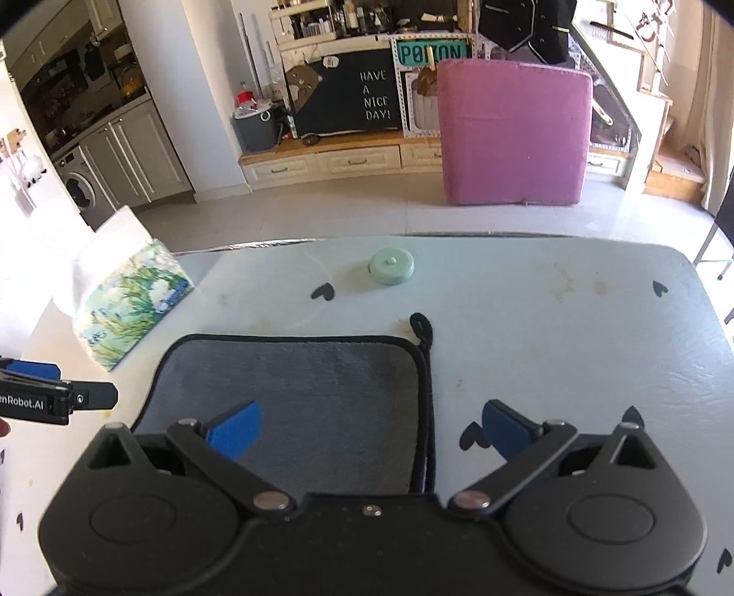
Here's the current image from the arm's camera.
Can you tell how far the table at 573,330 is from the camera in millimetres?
Depth: 307 mm.
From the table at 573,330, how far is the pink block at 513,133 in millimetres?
That's roughly 1394 mm.
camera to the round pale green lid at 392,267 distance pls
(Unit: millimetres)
About 374 mm.
